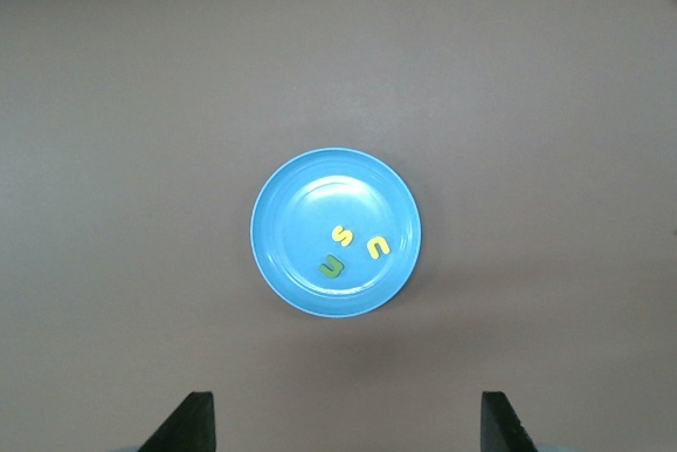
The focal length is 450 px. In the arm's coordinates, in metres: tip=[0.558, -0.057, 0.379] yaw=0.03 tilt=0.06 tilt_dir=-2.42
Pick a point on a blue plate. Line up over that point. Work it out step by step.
Blue plate: pixel (336, 224)
Where the gripper would land: (383, 242)
Offset right in the image ≈ -0.056 m
Offset up in the image ≈ 0.022 m
Image right, in the arm's axes = (cos(yaw), sin(yaw)) = (cos(0.03), sin(0.03)) = (1.000, 0.030)
Image up, in the arm's axes = (-sin(yaw), cos(yaw)) = (-0.030, 1.000)
Move = offset right · image right + offset up · image up = -0.056 · (1.000, 0.030) + 0.022 · (-0.030, 1.000) = (-0.057, 0.020) m
Goal = tip + move = (0.558, -0.057) + (-0.057, 0.020) = (0.501, -0.037) m
Length of the move = √((-0.057)² + 0.020²) = 0.060 m
Lined up already (within 0.02 m)? 0.060 ≥ 0.02, so no
